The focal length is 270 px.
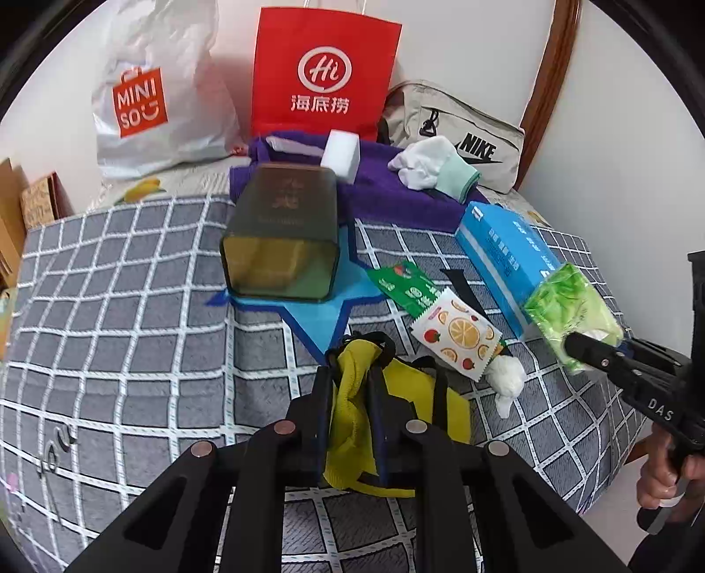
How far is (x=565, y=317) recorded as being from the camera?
0.513 ft

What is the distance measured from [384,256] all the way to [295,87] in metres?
0.33

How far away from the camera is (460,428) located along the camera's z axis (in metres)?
0.14

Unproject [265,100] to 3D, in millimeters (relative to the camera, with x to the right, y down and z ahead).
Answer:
(-134, -336, 334)

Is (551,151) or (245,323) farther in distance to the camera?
(551,151)

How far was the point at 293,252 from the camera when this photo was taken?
17.1 centimetres

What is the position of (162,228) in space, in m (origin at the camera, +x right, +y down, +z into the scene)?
(-0.190, -0.080, 0.222)

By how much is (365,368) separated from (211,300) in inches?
5.56

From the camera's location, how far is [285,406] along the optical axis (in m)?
0.15

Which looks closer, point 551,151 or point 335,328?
point 335,328

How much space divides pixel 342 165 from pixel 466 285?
175mm

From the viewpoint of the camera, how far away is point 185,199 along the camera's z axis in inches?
9.64

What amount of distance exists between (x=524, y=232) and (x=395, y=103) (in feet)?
1.24

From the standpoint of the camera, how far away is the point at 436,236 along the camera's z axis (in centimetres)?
30.4

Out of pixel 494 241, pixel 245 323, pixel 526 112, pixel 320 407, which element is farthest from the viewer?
pixel 526 112

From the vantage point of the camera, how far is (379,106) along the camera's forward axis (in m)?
0.38

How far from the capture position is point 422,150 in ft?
1.13

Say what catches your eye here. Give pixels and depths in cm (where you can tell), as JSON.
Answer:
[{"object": "dark open tin", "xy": [282, 238], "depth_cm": 16.2}, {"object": "red paper bag", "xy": [322, 75], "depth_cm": 31.5}, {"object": "white sponge", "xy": [342, 154], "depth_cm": 24.0}, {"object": "purple towel", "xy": [379, 194], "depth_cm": 27.3}, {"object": "Miniso bag", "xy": [150, 97]}]
